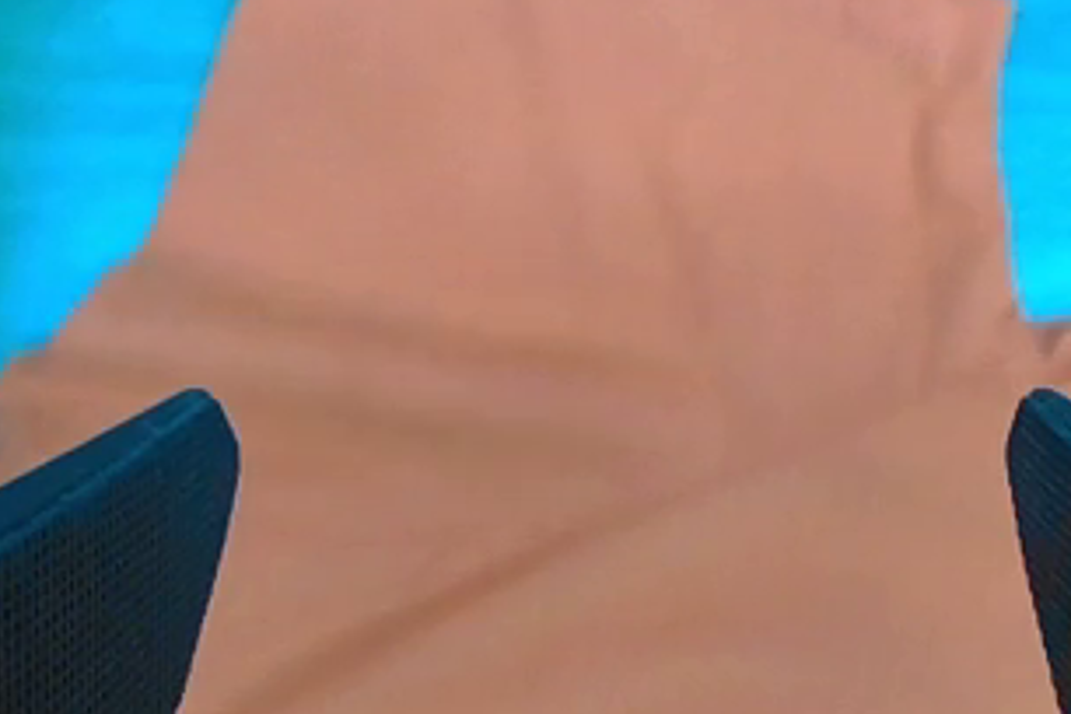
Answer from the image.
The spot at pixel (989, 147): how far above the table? 0.000 m.
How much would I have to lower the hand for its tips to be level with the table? 0.136 m.
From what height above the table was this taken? 0.284 m.
